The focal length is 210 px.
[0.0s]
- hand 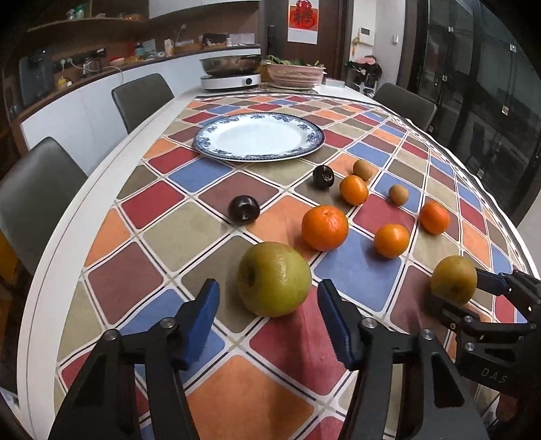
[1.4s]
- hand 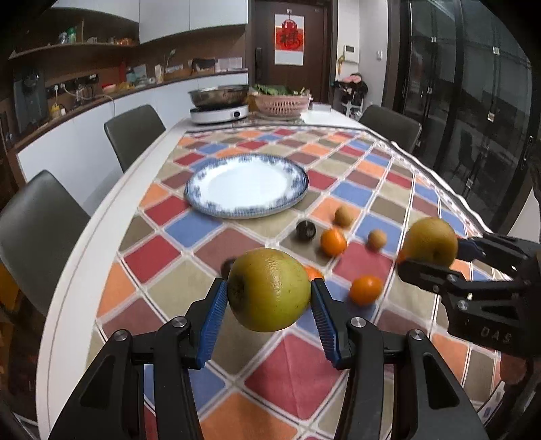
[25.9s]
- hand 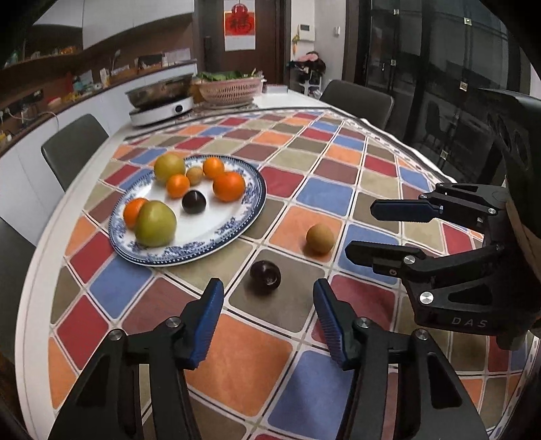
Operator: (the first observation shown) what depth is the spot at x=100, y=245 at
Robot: 17.1 centimetres
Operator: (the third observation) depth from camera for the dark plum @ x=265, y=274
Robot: 16.0 centimetres
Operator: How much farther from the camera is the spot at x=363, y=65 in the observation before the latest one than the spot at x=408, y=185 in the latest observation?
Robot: 123.5 centimetres
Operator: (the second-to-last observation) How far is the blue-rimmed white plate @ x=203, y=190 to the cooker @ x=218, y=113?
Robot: 48.5 centimetres
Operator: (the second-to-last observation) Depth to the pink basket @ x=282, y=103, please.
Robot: 65.9 centimetres
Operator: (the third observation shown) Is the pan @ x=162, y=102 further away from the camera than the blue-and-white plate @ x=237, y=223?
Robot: Yes
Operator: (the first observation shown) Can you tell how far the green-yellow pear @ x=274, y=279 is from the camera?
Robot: 11.1 centimetres
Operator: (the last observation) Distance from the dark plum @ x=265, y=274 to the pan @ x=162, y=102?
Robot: 67.0 centimetres
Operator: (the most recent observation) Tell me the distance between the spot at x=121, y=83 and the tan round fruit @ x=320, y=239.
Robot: 194.3 centimetres
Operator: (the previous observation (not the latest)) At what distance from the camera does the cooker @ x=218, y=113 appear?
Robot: 66.2 centimetres
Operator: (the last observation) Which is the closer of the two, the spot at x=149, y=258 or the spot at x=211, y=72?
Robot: The spot at x=149, y=258
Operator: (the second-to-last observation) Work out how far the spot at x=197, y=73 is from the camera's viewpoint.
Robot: 144.2 centimetres
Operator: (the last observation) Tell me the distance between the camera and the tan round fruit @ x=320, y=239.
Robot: 18.9 centimetres
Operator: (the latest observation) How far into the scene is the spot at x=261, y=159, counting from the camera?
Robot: 33.4 centimetres
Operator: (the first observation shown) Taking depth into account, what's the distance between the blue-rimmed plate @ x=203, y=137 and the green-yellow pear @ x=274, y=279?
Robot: 28.7 centimetres
